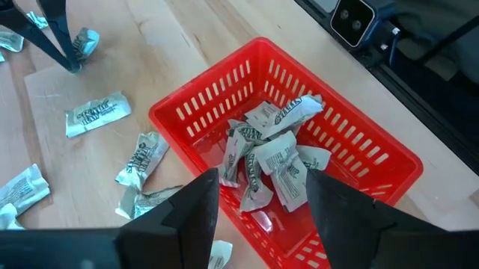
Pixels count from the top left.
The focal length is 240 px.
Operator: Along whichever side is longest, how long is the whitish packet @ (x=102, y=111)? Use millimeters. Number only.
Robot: 60
